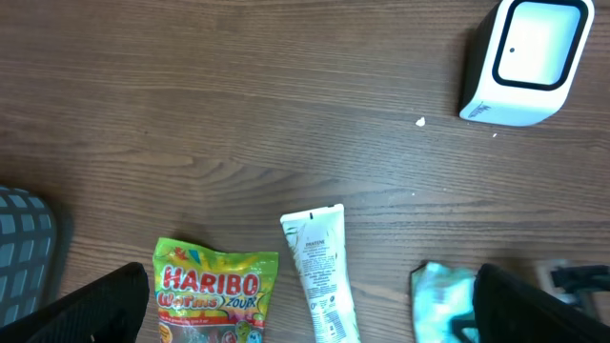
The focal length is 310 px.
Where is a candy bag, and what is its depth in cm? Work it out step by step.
Location: (213, 284)
Opposite edges: (155, 290), (272, 290)
Span in pixels = 272 - 155 = 117 px
Actual span ~ 12.9 cm
Distance from the camera = focal length * actual span / span in pixels = 310 * 12.9 / 117 = 34.2 cm
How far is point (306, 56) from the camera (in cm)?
39.9
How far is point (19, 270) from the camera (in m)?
0.32
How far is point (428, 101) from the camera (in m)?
0.38
